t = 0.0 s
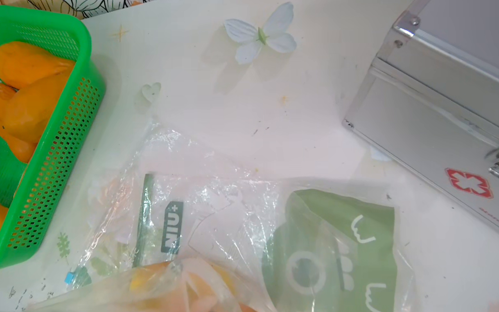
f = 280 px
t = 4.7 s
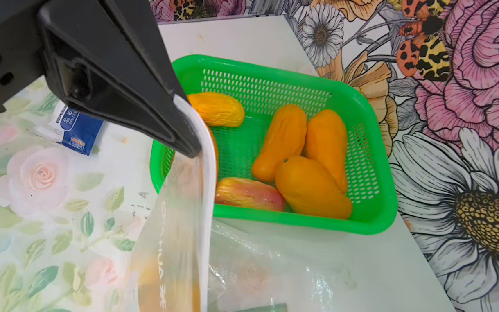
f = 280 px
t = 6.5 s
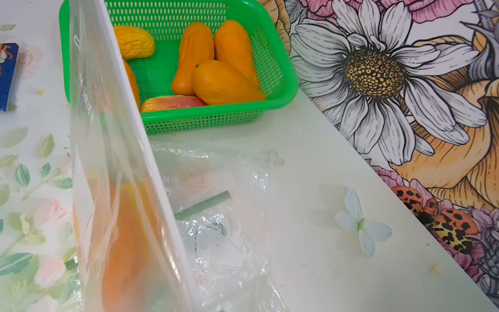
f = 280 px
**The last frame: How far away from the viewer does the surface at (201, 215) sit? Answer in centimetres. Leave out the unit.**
43.8

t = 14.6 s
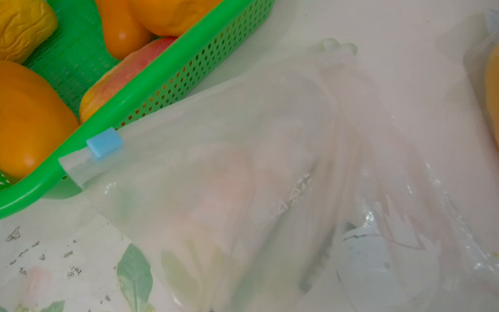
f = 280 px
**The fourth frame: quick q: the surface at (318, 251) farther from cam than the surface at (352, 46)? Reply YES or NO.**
NO.

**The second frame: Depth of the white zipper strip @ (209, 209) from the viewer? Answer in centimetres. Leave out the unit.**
11.7

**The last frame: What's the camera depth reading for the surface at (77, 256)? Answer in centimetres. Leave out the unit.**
21.2

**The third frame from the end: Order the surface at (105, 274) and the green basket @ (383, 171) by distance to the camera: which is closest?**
surface at (105, 274)

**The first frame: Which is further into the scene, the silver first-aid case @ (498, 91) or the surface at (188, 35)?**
surface at (188, 35)

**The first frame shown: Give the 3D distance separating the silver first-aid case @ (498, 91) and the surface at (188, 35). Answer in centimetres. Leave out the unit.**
38.2

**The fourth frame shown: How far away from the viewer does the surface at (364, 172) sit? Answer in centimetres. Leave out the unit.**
26.0

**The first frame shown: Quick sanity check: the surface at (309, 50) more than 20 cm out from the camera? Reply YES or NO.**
YES.

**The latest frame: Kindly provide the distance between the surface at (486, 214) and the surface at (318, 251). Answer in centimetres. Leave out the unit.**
13.9

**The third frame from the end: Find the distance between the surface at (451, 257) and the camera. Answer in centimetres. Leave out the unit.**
52.2

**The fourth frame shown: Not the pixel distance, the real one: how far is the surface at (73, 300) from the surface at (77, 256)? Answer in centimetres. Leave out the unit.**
3.2

